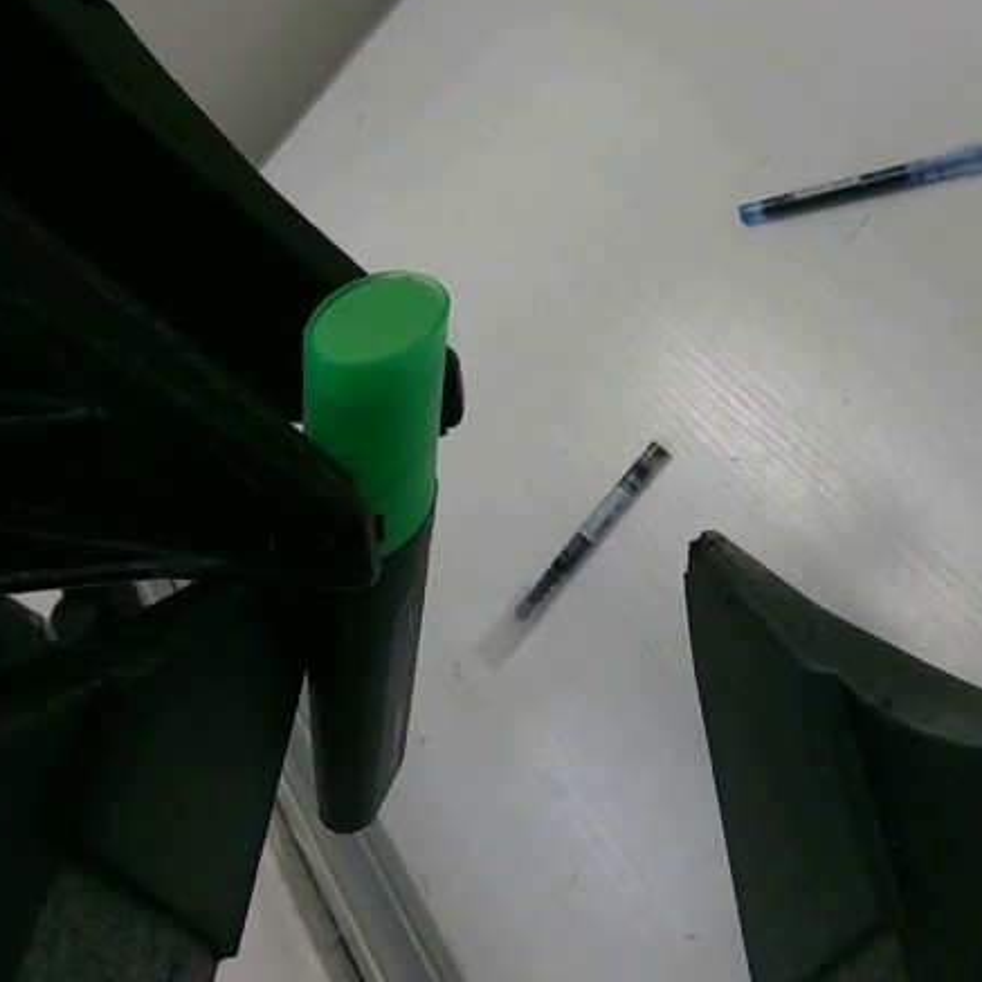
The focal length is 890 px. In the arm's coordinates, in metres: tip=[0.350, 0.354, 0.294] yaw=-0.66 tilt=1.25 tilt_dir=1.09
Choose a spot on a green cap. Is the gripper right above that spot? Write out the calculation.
Green cap: at (376, 331)
Going straight down, the gripper lands at: (499, 549)
Offset right in the picture: about 0.013 m (as if seen from straight overhead; perspective puts the point's pixel left of the landing spot)
Offset up in the picture: about 0.015 m
Picture right, in the arm's axes = (cos(yaw), sin(yaw)) = (cos(-0.66), sin(-0.66)) = (0.790, -0.613)
Picture up, in the arm's axes = (-sin(yaw), cos(yaw)) = (0.613, 0.790)
Move = offset right * picture right + offset up * picture up = 0.013 * (0.790, -0.613) + 0.015 * (0.613, 0.790) = (0.019, 0.004) m
Target = tip + move = (0.350, 0.354) + (0.019, 0.004) = (0.369, 0.358) m
Length of the move = sqrt(0.019^2 + 0.004^2) = 0.019 m
Lined up (within 0.02 m)? 0.019 < 0.02, so yes
